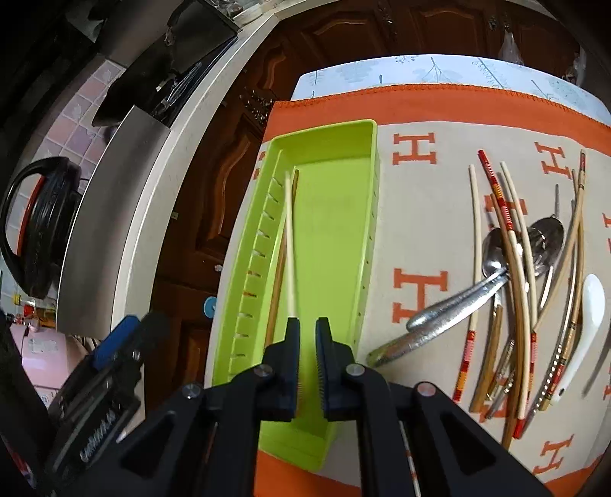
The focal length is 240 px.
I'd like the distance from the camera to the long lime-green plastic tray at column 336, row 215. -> about 22.2 centimeters
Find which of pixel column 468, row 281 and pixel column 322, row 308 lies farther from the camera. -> pixel column 322, row 308
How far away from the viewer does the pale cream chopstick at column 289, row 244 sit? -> about 23.3 centimeters
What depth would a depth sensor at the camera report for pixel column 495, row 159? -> about 15.8 centimeters
